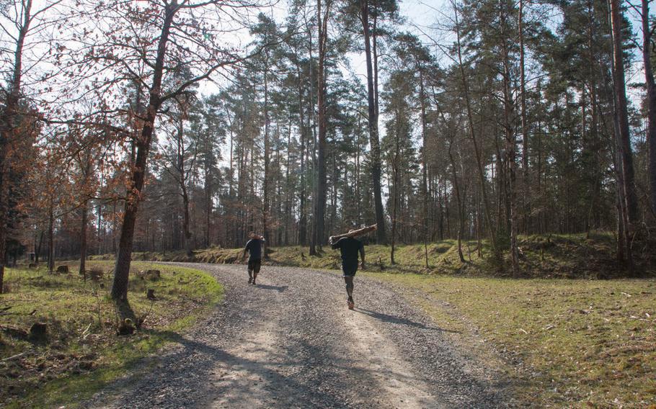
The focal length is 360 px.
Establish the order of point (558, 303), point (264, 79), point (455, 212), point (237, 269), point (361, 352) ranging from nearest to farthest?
point (361, 352), point (558, 303), point (264, 79), point (237, 269), point (455, 212)

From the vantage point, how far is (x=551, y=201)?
19297 millimetres

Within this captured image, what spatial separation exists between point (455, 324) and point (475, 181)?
2185 cm

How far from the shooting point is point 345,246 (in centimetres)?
922

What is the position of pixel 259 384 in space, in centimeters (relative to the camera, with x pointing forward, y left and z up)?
(451, 86, -226)

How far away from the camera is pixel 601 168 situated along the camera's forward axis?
1672 centimetres

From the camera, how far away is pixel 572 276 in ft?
47.2

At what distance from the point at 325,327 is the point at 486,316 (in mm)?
3647

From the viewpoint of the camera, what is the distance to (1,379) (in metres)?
4.39

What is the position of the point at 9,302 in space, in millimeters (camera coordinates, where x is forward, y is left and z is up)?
(8141, 7219, -2216)

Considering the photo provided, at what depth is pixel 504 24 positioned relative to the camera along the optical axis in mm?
14672

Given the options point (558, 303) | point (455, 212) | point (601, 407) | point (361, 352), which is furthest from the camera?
point (455, 212)

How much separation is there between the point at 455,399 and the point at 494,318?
4.14 m

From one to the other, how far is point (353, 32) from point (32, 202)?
22425 millimetres

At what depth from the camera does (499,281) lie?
1380cm

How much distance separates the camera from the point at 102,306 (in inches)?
327

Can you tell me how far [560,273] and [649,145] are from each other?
223 inches

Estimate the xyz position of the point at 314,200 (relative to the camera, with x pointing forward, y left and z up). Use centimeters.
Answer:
(2814, 105, 31)

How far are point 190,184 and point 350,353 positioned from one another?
44611 mm

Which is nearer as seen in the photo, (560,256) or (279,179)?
(560,256)

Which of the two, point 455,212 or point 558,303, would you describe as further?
point 455,212

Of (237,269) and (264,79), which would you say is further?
(237,269)

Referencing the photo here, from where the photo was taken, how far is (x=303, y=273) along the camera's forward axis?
659 inches
